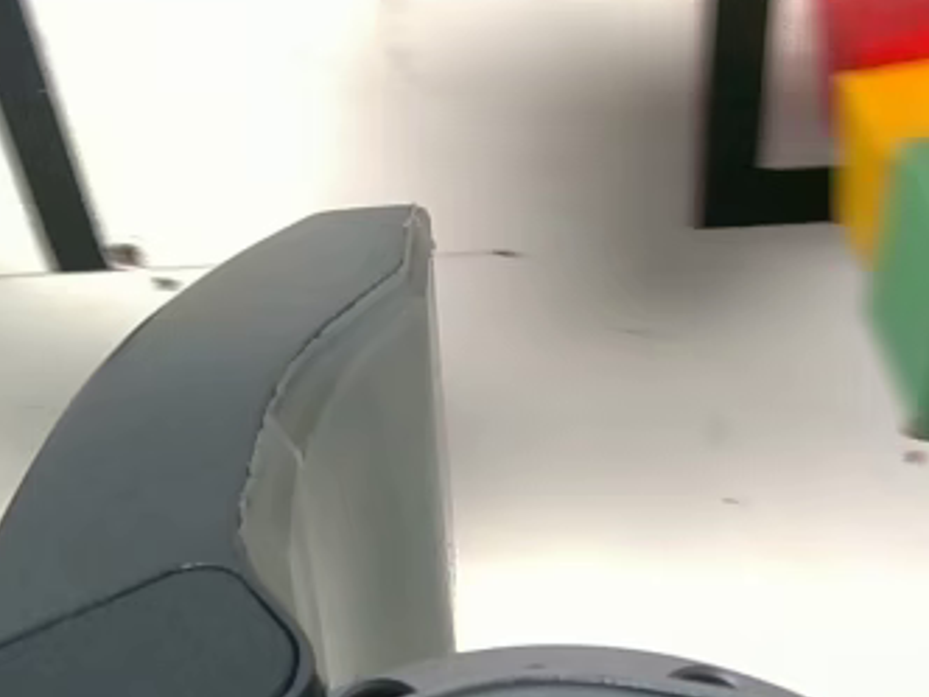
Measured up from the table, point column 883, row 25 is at 2.9 cm.
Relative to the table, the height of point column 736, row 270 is 0.0 cm.
